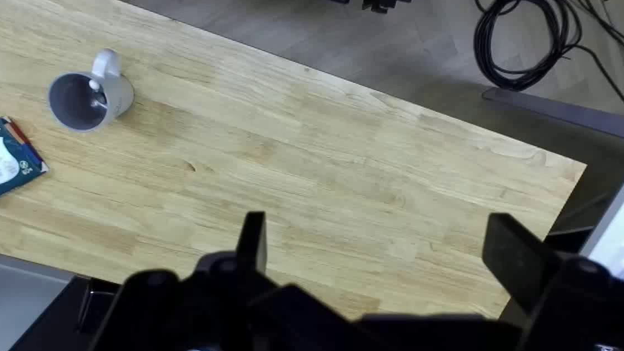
Find which of the spot at column 290, row 161 and the spot at column 534, row 26 lies farther from the camera.
The spot at column 534, row 26.
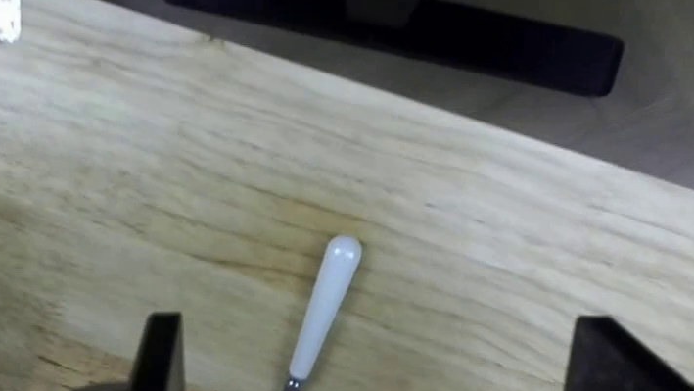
Find which of the spot at column 141, row 98 and the spot at column 425, row 95 lies farther from the camera.
The spot at column 425, row 95.
